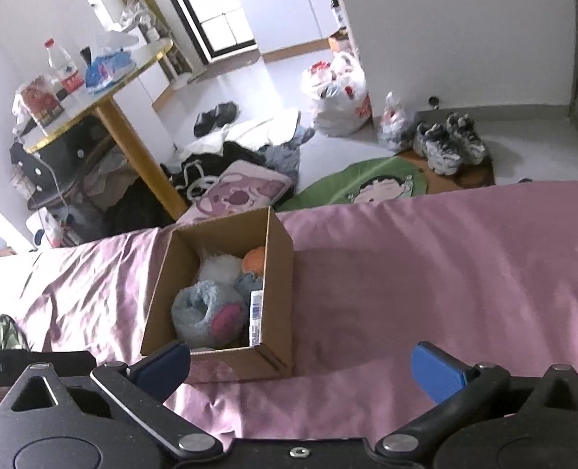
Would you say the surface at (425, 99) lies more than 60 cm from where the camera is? yes
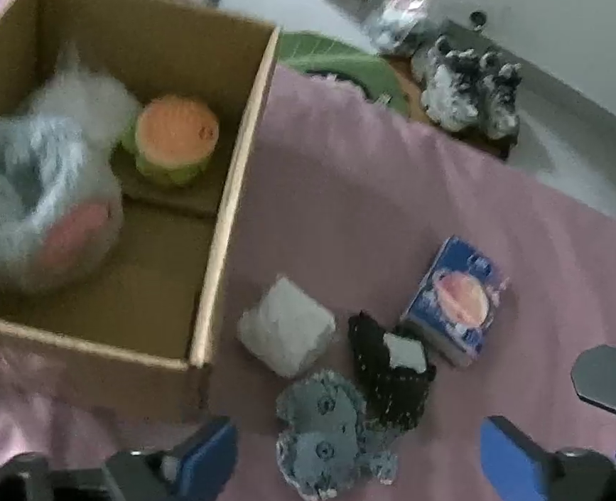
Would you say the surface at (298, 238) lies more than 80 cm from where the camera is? no
